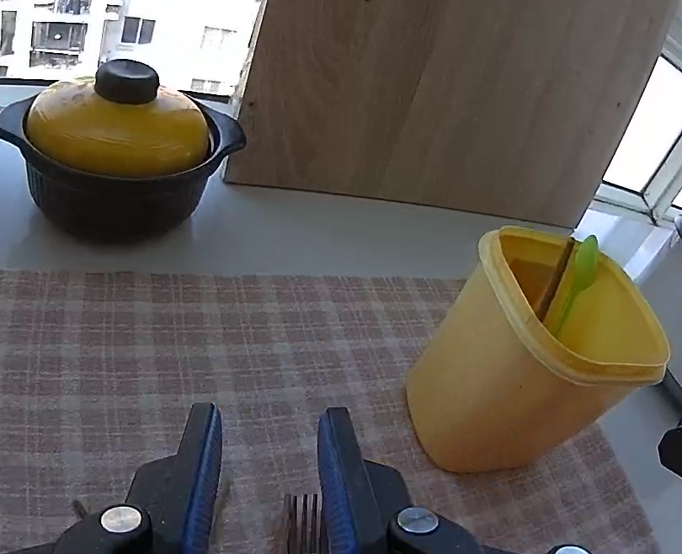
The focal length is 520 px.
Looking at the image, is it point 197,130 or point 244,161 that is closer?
point 197,130

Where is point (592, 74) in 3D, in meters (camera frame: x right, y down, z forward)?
(0.327, -0.254, 0.571)

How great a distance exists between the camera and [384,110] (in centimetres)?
50.4

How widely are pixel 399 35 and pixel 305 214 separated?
0.198 m

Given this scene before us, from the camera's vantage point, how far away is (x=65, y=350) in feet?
0.959

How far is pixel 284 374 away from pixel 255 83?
0.257 m

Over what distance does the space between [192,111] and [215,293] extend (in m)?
0.149

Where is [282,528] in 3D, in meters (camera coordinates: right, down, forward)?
(-0.030, 0.143, 0.269)

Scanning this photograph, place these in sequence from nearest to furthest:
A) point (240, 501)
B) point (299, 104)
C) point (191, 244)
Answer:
point (240, 501) → point (191, 244) → point (299, 104)

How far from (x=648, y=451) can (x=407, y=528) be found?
0.501 meters

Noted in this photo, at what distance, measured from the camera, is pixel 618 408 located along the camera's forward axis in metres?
0.473

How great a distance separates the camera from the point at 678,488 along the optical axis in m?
0.424

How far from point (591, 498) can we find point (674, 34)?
2.257 ft

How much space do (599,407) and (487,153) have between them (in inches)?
14.61

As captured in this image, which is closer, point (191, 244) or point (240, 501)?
point (240, 501)

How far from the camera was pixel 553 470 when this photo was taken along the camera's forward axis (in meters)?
0.378

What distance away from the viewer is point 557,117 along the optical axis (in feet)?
1.951

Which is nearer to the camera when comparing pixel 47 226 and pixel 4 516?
pixel 4 516

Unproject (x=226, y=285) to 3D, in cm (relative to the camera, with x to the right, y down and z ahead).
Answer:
(-8.7, 0.7, 38.8)

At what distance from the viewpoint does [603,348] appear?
351mm

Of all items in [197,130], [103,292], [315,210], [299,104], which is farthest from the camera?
[315,210]

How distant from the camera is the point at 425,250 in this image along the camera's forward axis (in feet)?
1.758

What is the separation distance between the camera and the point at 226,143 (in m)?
0.397
